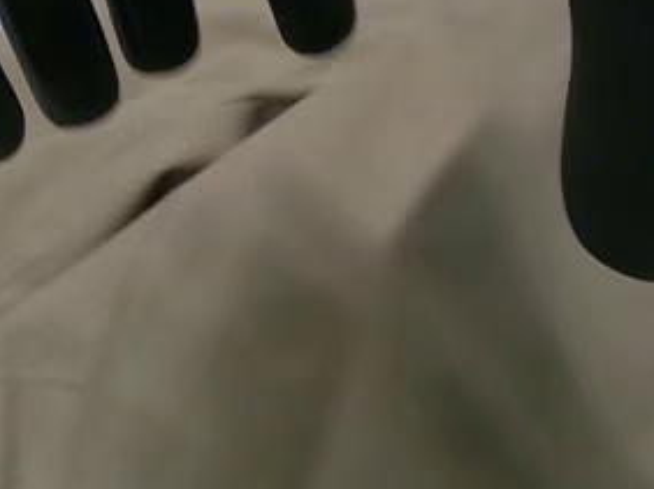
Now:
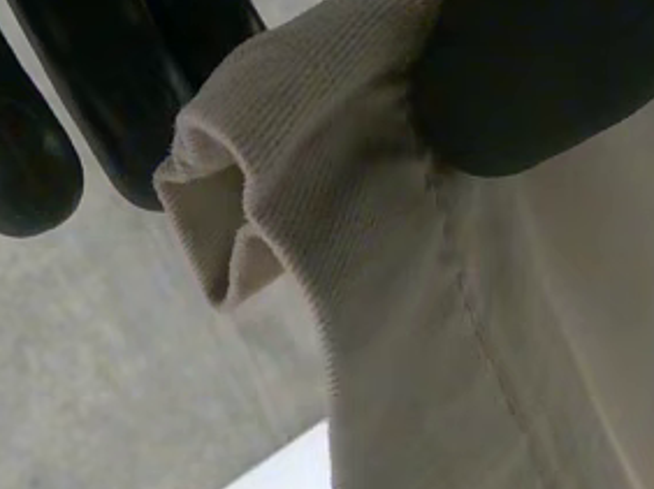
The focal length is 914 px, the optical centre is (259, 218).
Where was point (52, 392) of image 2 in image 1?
out of view
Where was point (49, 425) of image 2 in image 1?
out of view
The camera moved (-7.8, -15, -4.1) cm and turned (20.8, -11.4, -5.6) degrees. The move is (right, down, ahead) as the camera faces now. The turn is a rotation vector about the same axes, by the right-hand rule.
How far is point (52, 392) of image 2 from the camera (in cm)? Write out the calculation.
Match in image 1: out of view, so can't triangulate
Depth by eye ≈ 77.6 cm
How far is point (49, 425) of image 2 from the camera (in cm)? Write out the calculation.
Match in image 1: out of view, so can't triangulate
Depth by eye ≈ 77.6 cm
